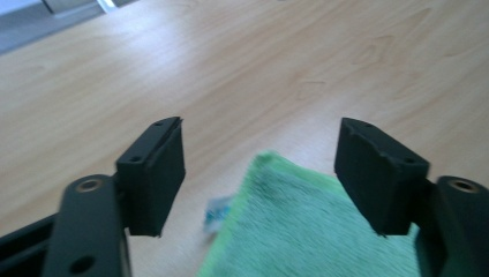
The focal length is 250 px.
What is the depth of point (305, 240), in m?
0.152
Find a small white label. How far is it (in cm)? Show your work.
Position in the image: (216, 211)
Endpoints: (210, 233), (221, 197)
Size in the image = √((221 - 210)² + (233 - 197)²) = 38 px
Physical size ≈ 2.4 cm
Distance = focal length · physical size / size in the image = 250 · 2.4 / 38 = 15.8 cm
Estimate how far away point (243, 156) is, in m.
0.181
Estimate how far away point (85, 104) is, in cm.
20.7
